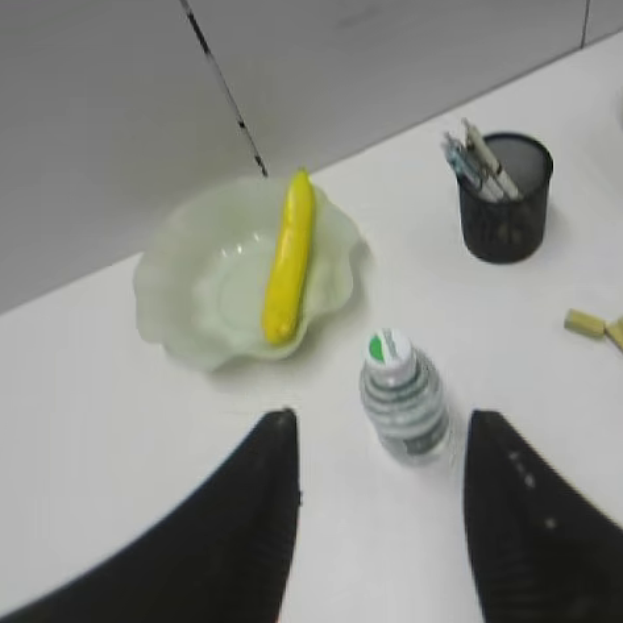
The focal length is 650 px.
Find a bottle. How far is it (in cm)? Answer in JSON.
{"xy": [406, 399], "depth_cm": 42.5}
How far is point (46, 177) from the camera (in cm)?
58.5
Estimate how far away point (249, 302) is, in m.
0.644
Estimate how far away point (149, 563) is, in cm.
7.2
